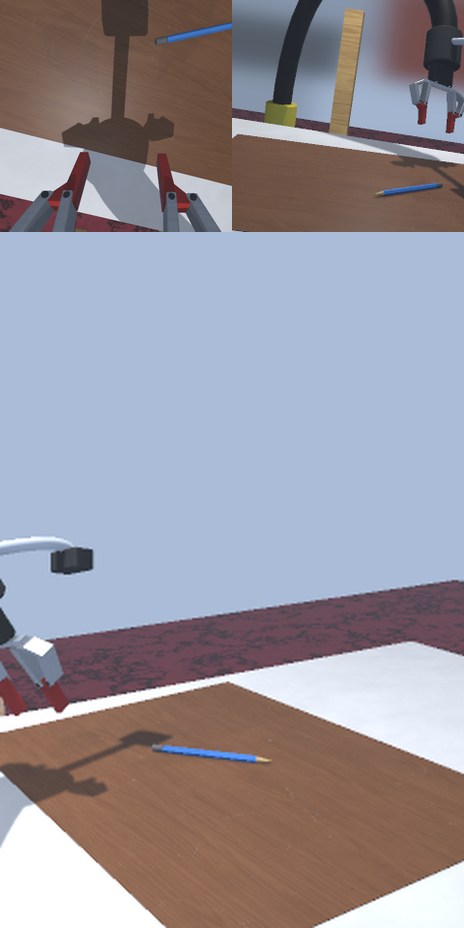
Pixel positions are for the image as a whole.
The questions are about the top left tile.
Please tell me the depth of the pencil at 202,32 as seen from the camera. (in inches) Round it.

8 in

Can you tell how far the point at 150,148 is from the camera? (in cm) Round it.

23 cm

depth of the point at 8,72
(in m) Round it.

0.19 m

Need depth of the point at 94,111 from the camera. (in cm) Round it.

21 cm

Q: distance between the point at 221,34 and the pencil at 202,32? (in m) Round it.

0.03 m

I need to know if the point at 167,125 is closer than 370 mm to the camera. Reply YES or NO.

YES

